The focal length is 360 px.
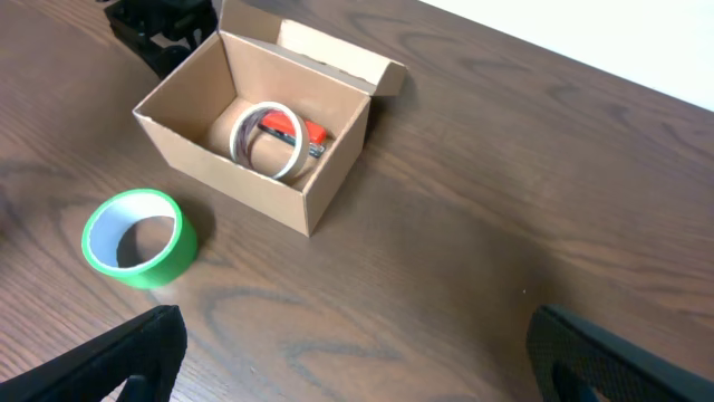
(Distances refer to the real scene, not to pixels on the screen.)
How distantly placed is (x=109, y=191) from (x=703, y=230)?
707mm

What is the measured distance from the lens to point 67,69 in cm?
48.7

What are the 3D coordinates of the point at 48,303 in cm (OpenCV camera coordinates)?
(-29.8, 10.1, 35.0)

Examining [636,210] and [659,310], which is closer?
[659,310]

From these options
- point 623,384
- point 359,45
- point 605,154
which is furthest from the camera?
point 359,45

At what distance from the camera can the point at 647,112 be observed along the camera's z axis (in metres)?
0.526

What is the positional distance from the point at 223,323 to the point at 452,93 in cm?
41.6

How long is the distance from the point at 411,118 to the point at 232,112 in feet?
0.774

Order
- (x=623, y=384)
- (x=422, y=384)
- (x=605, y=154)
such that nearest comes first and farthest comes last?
(x=623, y=384), (x=422, y=384), (x=605, y=154)

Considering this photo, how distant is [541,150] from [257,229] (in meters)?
0.379

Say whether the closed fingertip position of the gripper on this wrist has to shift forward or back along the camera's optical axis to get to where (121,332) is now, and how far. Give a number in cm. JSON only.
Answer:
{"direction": "back", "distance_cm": 2.0}

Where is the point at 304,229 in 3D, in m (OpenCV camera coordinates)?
(-0.053, 0.032, 0.387)

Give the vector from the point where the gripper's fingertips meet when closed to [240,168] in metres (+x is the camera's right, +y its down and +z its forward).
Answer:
(-0.102, -0.063, 0.230)

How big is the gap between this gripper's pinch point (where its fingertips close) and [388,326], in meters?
0.285

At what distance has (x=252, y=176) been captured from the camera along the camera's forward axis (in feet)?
1.072

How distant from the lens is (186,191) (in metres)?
0.415

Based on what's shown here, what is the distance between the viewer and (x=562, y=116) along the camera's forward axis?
1.674 ft

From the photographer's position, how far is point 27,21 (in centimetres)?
52.3

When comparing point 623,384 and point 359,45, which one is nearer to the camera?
point 623,384

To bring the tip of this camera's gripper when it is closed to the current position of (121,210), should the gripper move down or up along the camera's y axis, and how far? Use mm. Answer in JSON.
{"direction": "up", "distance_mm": 24}

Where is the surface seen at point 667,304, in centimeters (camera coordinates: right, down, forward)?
(34.4, 11.5, 39.3)

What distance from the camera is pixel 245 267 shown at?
38.0 cm

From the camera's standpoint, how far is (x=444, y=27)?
58.3 cm

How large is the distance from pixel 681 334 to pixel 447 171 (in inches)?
11.72

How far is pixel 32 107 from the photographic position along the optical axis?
17.89 inches

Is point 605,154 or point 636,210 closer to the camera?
point 636,210
